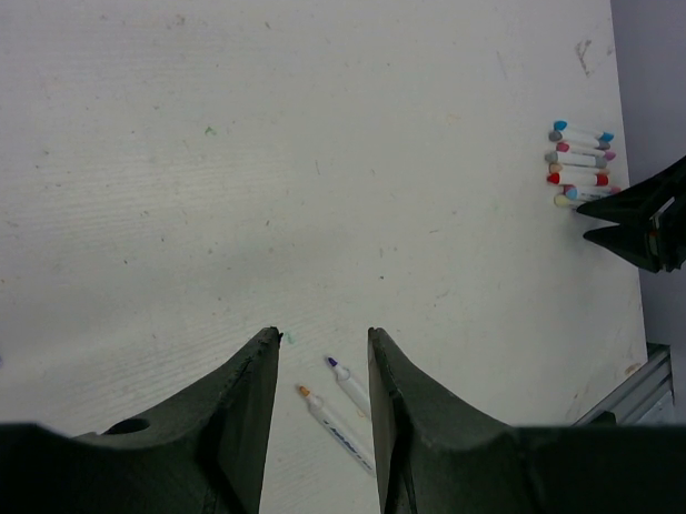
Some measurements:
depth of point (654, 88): 59.0 cm
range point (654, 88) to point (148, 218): 67.6 cm
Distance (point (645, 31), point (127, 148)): 68.2 cm
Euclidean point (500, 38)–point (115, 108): 37.9 cm
